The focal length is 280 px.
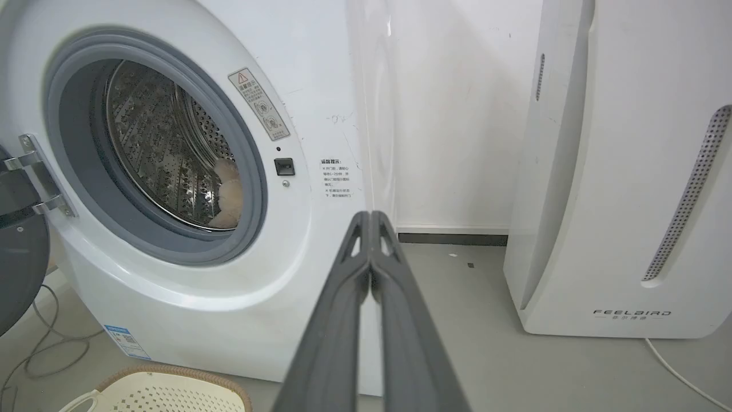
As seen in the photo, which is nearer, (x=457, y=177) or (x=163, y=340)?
(x=163, y=340)

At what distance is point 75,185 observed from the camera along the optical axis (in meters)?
0.421

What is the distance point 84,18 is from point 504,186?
0.909 m

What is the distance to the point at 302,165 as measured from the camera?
33.5 cm

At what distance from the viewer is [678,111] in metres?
0.356

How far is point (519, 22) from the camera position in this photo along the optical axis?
2.098 ft

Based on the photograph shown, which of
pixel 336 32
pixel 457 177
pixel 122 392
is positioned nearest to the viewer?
pixel 336 32

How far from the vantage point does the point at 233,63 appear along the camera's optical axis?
29.3cm

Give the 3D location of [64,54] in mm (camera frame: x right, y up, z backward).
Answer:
(-365, 182, -317)

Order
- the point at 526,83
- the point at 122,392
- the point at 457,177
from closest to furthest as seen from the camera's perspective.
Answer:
the point at 122,392
the point at 526,83
the point at 457,177

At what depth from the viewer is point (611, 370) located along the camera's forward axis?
0.537 m

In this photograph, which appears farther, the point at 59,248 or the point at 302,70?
the point at 59,248

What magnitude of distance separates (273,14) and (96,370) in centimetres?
89.3

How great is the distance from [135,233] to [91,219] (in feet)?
0.265

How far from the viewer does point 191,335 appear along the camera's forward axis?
529mm

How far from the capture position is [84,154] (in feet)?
1.384

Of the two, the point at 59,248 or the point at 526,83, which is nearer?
the point at 59,248

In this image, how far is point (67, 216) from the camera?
454 mm

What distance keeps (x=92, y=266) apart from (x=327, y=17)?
581 mm

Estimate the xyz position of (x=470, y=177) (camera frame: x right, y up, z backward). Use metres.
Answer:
(0.311, 0.079, -0.836)

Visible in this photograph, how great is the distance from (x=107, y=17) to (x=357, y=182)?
33.0cm

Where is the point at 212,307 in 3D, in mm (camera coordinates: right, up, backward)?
(-262, -176, -475)

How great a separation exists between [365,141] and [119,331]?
2.244 feet
